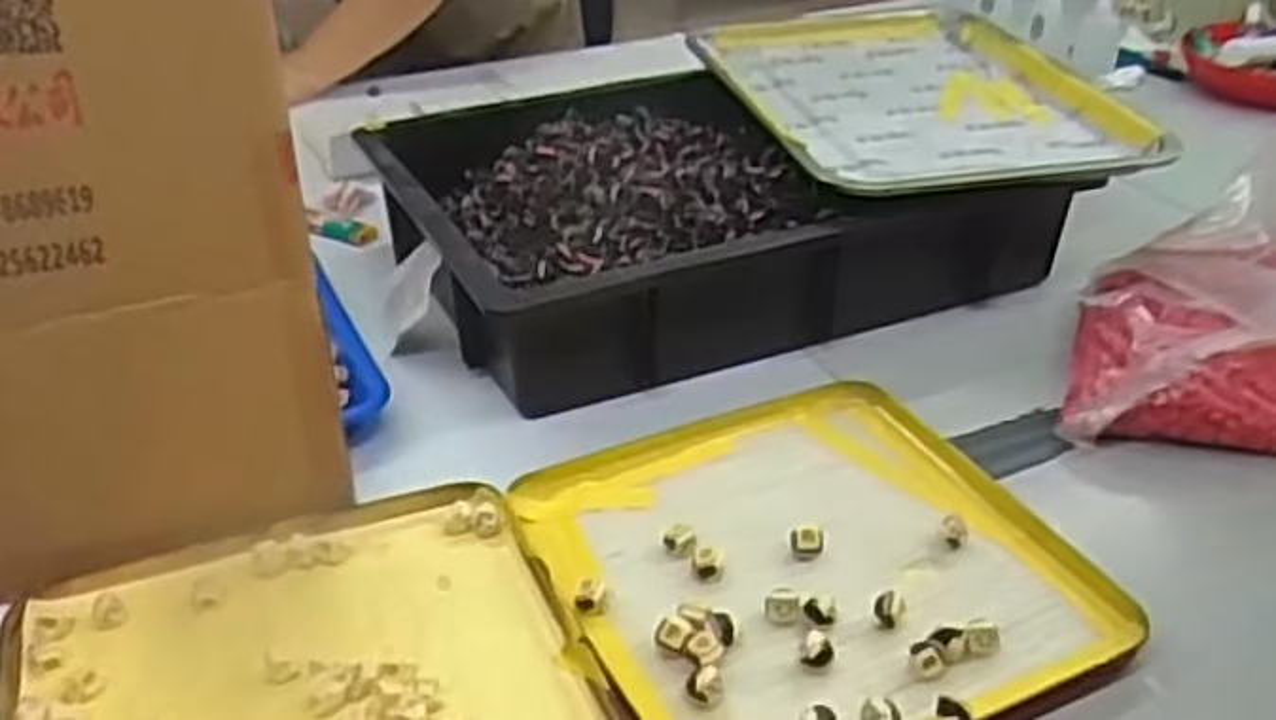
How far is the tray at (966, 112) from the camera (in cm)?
92.3
